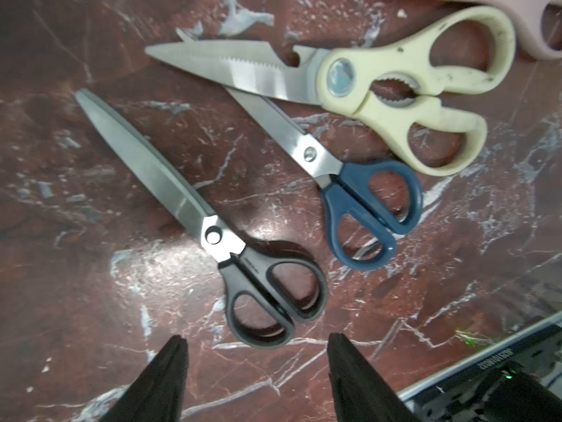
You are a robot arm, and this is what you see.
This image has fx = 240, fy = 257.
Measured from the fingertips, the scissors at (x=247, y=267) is 1.8 in away.
